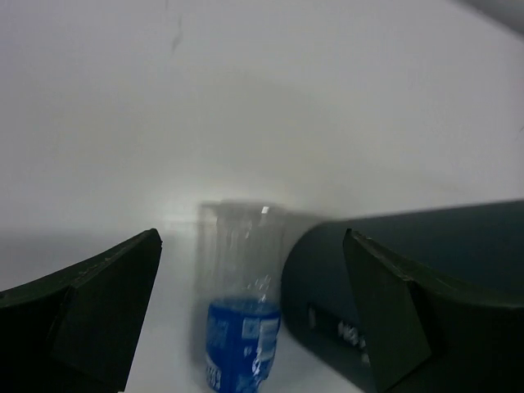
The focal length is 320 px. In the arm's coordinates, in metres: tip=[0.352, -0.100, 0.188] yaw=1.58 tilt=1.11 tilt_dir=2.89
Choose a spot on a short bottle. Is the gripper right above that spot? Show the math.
Short bottle: at (241, 327)
Where the gripper would land: (171, 246)
Gap right in the picture ≈ 0.050 m
Gap up in the picture ≈ -0.068 m
Picture right, in the arm's axes = (cos(yaw), sin(yaw)) = (cos(1.58), sin(1.58)) = (-0.009, 1.000)
Picture up, in the arm's axes = (-sin(yaw), cos(yaw)) = (-1.000, -0.009)
Move = gap right × picture right + gap up × picture up = 0.050 × (-0.009, 1.000) + (-0.068) × (-1.000, -0.009) = (0.068, 0.051) m
New position = tip + move = (0.352, -0.100) + (0.068, 0.051) = (0.420, -0.049) m
Distance to move = √(0.068² + 0.051²) = 0.085 m
Lined up (within 0.02 m)? 0.085 ≥ 0.02, so no
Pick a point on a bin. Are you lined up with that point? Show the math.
Bin: at (327, 278)
Where the gripper would land: (171, 246)
Gap right in the picture ≈ 0.116 m
Gap up in the picture ≈ -0.029 m
Picture right, in the arm's axes = (cos(yaw), sin(yaw)) = (cos(1.58), sin(1.58)) = (-0.009, 1.000)
Picture up, in the arm's axes = (-sin(yaw), cos(yaw)) = (-1.000, -0.009)
Move = gap right × picture right + gap up × picture up = 0.116 × (-0.009, 1.000) + (-0.029) × (-1.000, -0.009) = (0.028, 0.116) m
New position = tip + move = (0.352, -0.100) + (0.028, 0.116) = (0.380, 0.016) m
Distance to move = √(0.028² + 0.116²) = 0.119 m
Lined up (within 0.02 m)? 0.119 ≥ 0.02, so no
